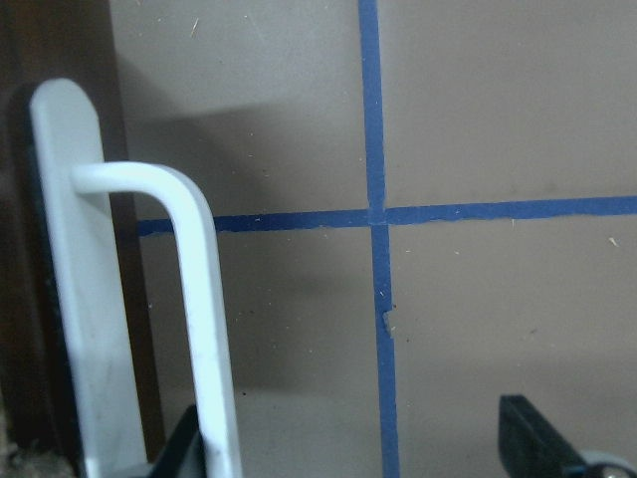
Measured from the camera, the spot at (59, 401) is 5.0 in away.
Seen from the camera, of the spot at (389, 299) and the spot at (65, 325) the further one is the spot at (389, 299).
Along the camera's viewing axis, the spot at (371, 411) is 10.7 in out.
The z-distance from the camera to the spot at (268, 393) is 11.0 in.
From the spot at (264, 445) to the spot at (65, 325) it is 7.5 in.
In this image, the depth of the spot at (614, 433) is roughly 10.1 in.
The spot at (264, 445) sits 11.2 in from the camera.
